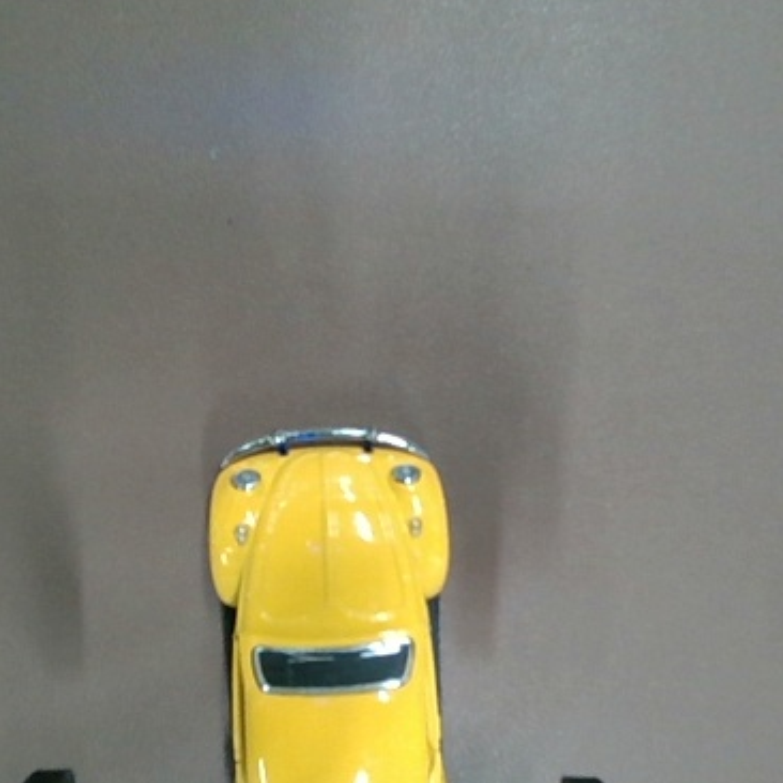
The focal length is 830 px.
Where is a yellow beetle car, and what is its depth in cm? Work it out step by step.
Pixel: (328, 531)
Edges: (229, 684), (437, 684)
Span in pixels = 437 − 229 = 208 px
Real span ≈ 3.9 cm
Depth = focal length × real span / span in pixels = 830 × 3.9 / 208 = 15.6 cm
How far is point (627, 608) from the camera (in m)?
0.181
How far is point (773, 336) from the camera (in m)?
0.173
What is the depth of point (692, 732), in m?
0.188
